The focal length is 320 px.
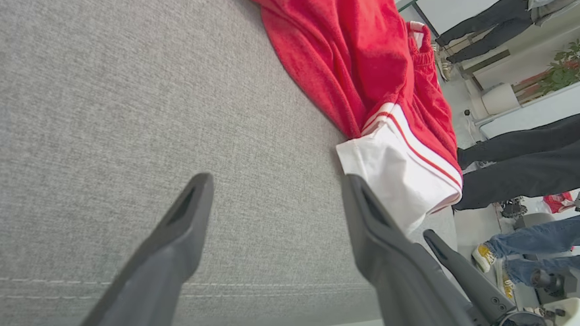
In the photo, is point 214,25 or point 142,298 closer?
point 142,298

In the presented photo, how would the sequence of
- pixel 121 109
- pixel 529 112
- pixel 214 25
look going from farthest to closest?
pixel 529 112 → pixel 214 25 → pixel 121 109

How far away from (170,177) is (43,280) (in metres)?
0.067

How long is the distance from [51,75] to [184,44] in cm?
6.9

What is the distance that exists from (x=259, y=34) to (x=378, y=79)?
0.327 ft

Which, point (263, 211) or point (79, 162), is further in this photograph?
point (263, 211)

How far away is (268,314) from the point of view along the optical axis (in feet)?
0.746

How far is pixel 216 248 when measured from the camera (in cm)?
17.5

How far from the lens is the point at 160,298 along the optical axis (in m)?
0.066

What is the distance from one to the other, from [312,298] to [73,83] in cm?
21.6

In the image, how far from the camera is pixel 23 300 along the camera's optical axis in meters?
0.119

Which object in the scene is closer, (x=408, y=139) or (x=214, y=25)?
(x=214, y=25)

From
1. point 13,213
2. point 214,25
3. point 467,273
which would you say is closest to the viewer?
point 13,213

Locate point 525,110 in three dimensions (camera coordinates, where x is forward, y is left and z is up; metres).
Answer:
(3.224, -2.274, 0.514)

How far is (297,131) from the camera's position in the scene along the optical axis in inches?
8.98

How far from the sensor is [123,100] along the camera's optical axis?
0.140m

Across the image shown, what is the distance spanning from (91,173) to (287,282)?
5.80 inches

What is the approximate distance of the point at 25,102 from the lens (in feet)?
0.368

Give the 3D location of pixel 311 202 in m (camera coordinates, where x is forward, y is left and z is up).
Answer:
(0.233, -0.015, -0.029)

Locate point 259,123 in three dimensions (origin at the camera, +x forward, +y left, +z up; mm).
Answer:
(201, 19, 25)

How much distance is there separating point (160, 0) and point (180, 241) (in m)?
0.142

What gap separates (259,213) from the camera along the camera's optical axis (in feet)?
0.643

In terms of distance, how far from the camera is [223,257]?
179 millimetres
